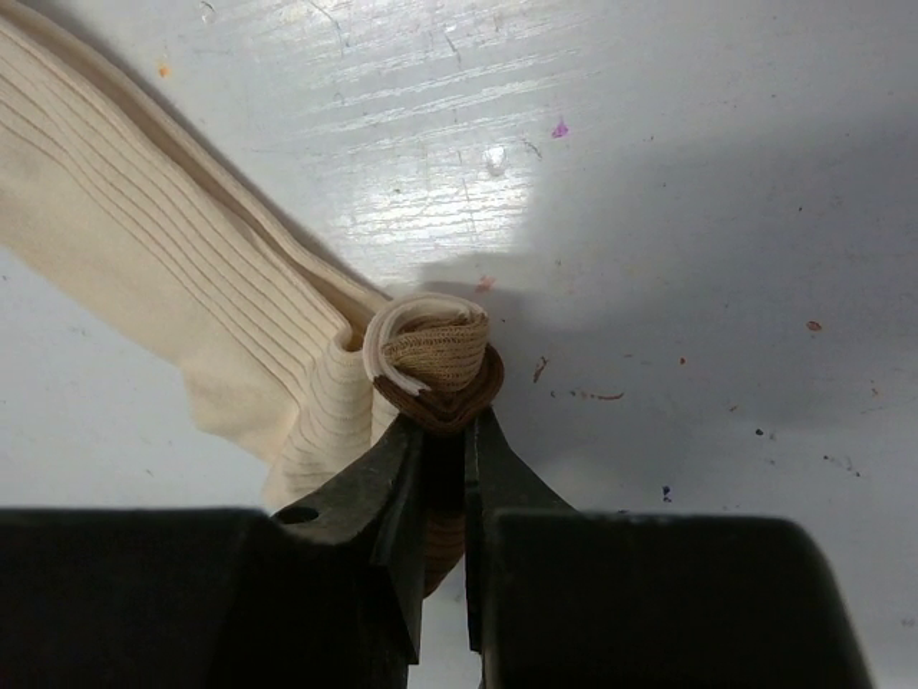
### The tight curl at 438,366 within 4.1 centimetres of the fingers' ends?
Yes

